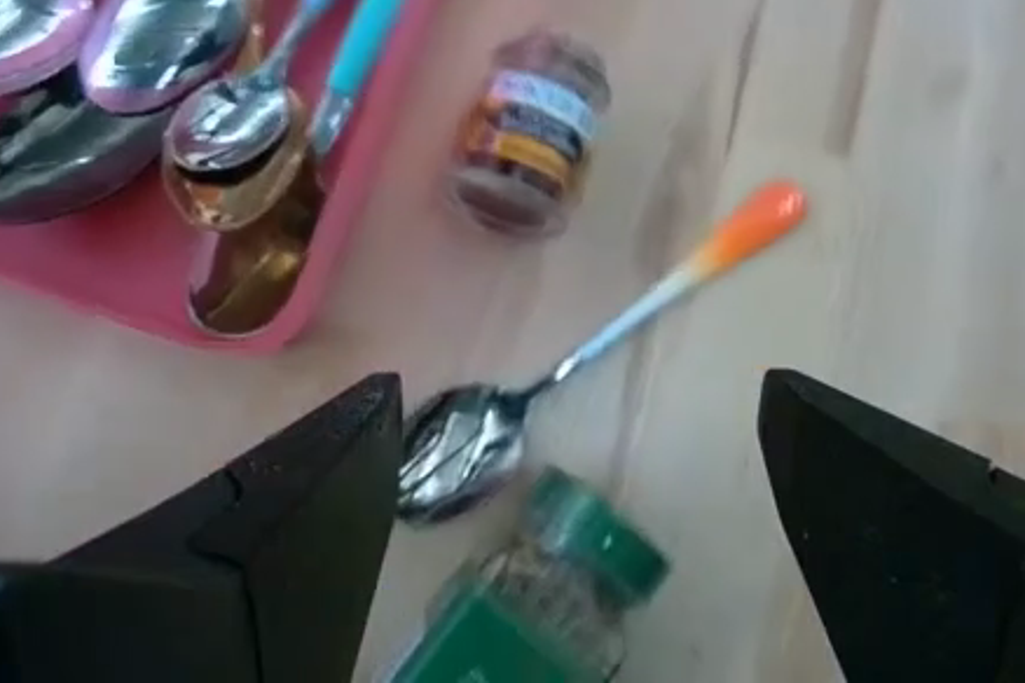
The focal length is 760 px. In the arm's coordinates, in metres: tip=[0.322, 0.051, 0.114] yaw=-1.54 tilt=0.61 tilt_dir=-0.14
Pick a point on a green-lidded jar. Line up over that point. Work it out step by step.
Green-lidded jar: pixel (520, 588)
Where the gripper would land: (506, 432)
Gap right in the picture ≈ 0.001 m
Gap up in the picture ≈ -0.038 m
Picture right, in the arm's axes = (cos(yaw), sin(yaw)) = (cos(-1.54), sin(-1.54)) = (0.031, -1.000)
Picture up, in the arm's axes = (-sin(yaw), cos(yaw)) = (1.000, 0.031)
Move = gap right · picture right + gap up · picture up = 0.001 · (0.031, -1.000) + (-0.038) · (1.000, 0.031) = (-0.038, -0.002) m
Target = tip + move = (0.322, 0.051) + (-0.038, -0.002) = (0.284, 0.049) m
Distance to move = √((-0.038)² + (-0.002)²) = 0.038 m
Already lined up (within 0.02 m)? 0.038 ≥ 0.02, so no
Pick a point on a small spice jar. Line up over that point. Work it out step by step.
Small spice jar: pixel (530, 129)
Where the gripper would land: (506, 432)
Gap right in the picture ≈ 0.004 m
Gap up in the picture ≈ 0.083 m
Picture right, in the arm's axes = (cos(yaw), sin(yaw)) = (cos(-1.54), sin(-1.54)) = (0.031, -1.000)
Picture up, in the arm's axes = (-sin(yaw), cos(yaw)) = (1.000, 0.031)
Move = gap right · picture right + gap up · picture up = 0.004 · (0.031, -1.000) + 0.083 · (1.000, 0.031) = (0.083, -0.001) m
Target = tip + move = (0.322, 0.051) + (0.083, -0.001) = (0.405, 0.050) m
Distance to move = √(0.083² + (-0.001)²) = 0.083 m
Already lined up (within 0.02 m)? 0.083 ≥ 0.02, so no
